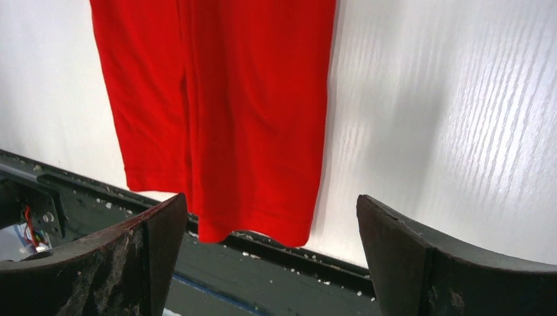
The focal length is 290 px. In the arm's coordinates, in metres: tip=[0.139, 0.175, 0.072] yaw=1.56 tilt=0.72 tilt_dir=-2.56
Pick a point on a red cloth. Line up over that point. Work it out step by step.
Red cloth: at (215, 64)
Going straight down, the gripper lands at: (310, 167)
Offset right in the image ≈ -0.071 m
Offset up in the image ≈ 0.069 m
Image right, in the arm's axes = (cos(yaw), sin(yaw)) = (cos(1.56), sin(1.56)) = (0.011, 1.000)
Image up, in the arm's axes = (-sin(yaw), cos(yaw)) = (-1.000, 0.011)
Move = offset right × image right + offset up × image up = -0.071 × (0.011, 1.000) + 0.069 × (-1.000, 0.011) = (-0.070, -0.070) m
New position = tip + move = (0.139, 0.175) + (-0.070, -0.070) = (0.069, 0.105) m
Length of the move = √((-0.070)² + (-0.070)²) = 0.099 m
Already lined up (within 0.02 m)? 0.099 ≥ 0.02, so no
